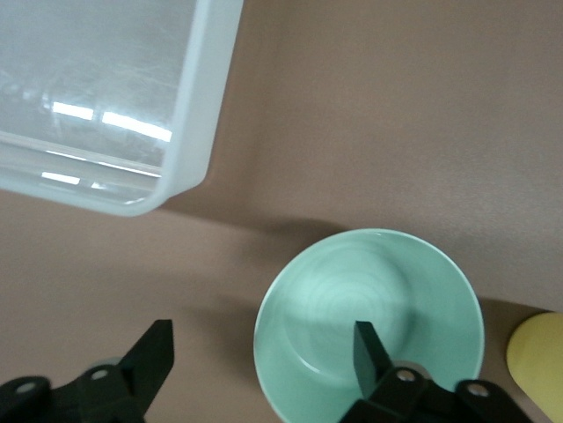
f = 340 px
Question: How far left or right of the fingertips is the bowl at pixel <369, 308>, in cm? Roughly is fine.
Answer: Right by 7cm.

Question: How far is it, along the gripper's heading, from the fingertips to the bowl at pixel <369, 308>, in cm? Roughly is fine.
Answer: Roughly 6cm.

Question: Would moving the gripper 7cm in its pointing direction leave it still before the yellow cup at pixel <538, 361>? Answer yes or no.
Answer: No.

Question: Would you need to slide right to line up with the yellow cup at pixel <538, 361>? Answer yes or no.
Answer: Yes.

